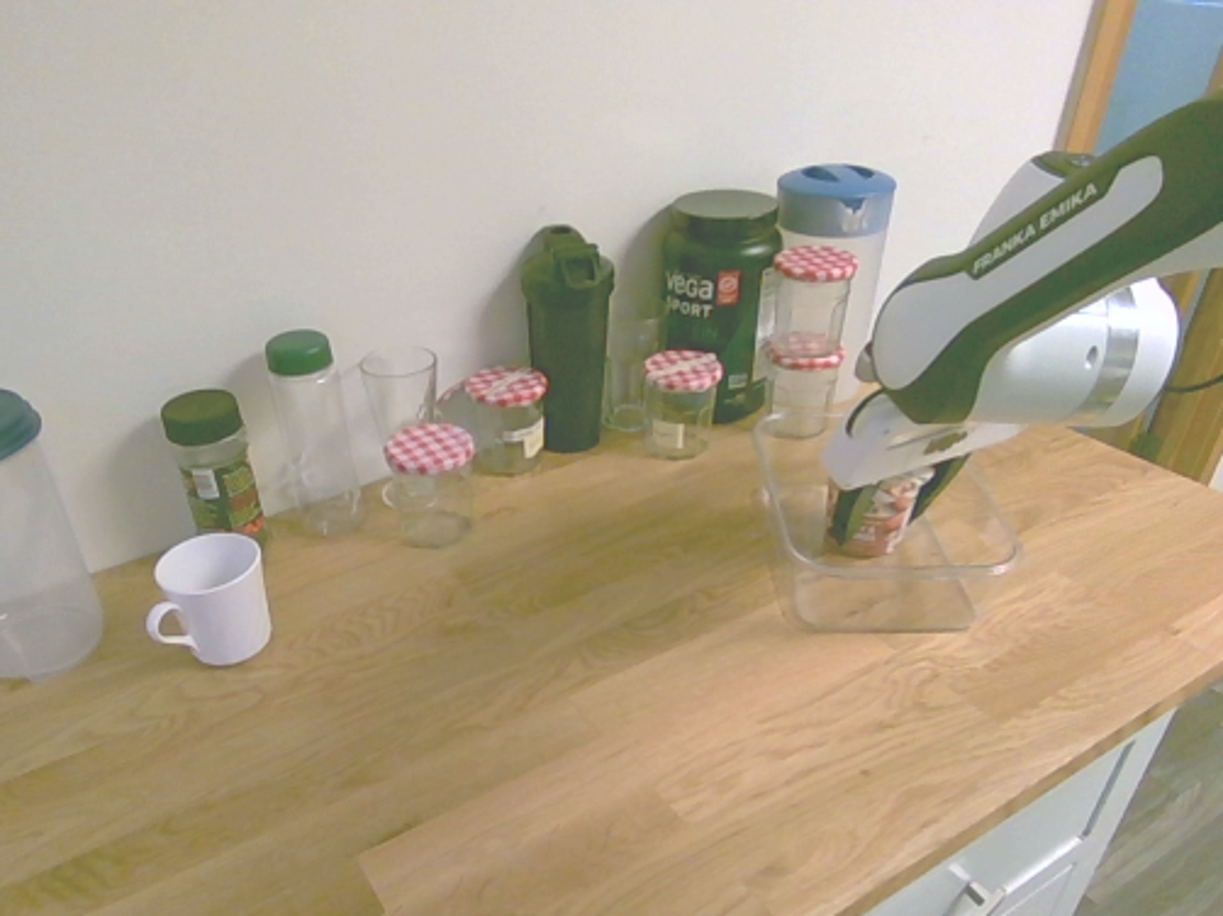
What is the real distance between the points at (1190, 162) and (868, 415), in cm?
30.6
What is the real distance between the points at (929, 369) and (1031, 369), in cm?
5.8
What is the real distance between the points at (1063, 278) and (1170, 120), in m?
0.076
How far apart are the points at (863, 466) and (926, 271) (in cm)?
19.3
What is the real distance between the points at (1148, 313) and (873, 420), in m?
0.185
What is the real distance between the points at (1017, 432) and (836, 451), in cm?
18.5
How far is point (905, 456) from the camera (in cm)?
75.3
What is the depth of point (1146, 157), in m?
0.431
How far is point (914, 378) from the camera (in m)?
0.572
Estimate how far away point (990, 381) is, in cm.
55.6
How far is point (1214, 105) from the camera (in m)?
0.405
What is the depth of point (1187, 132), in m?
0.412
